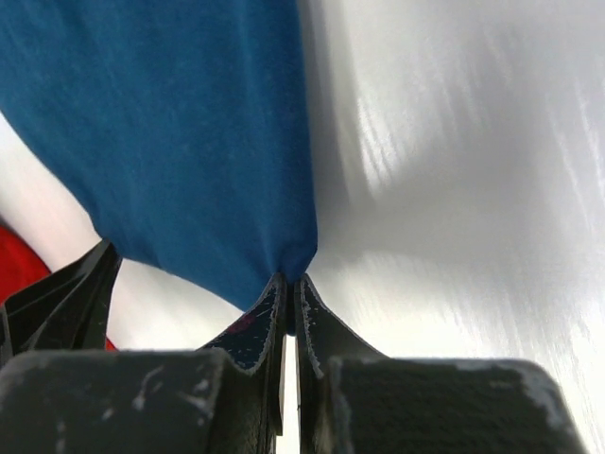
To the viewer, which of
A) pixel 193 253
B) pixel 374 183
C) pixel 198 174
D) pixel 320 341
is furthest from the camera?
pixel 193 253

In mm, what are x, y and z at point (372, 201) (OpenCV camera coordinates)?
(25, -10, 130)

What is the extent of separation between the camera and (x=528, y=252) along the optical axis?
107mm

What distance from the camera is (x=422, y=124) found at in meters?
0.11

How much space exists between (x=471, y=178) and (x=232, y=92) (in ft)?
0.30

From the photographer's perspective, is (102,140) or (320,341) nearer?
(320,341)

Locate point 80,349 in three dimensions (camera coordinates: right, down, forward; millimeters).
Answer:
(-130, 70, 214)

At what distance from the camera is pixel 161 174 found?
0.19 m

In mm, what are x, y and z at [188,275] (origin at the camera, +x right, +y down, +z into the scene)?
(-68, 27, 221)

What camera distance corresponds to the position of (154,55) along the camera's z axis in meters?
0.15

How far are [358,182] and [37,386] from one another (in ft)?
0.36

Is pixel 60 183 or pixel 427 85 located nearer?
pixel 427 85

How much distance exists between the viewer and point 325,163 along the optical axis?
0.13 meters

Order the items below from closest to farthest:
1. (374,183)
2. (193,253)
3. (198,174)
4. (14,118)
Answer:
(374,183) < (198,174) < (193,253) < (14,118)

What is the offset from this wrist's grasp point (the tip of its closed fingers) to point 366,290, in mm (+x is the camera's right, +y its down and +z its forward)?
(30, 5, 5)

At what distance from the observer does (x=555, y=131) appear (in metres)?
0.09

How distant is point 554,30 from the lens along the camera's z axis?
7.9cm

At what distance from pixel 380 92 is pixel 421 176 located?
0.093ft

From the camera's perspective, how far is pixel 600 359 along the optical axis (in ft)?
0.36

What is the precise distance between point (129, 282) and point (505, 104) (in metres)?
0.32

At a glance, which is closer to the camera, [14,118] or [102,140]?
[102,140]

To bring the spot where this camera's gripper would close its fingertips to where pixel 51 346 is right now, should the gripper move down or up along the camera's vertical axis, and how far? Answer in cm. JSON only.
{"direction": "down", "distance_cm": 4.2}

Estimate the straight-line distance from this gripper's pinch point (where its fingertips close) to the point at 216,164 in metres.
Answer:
0.06

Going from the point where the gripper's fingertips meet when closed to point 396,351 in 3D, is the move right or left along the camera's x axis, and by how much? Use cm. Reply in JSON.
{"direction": "right", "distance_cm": 4.5}

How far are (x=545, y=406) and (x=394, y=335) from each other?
0.434ft

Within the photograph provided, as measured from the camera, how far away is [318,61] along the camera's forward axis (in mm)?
114

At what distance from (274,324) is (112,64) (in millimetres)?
156
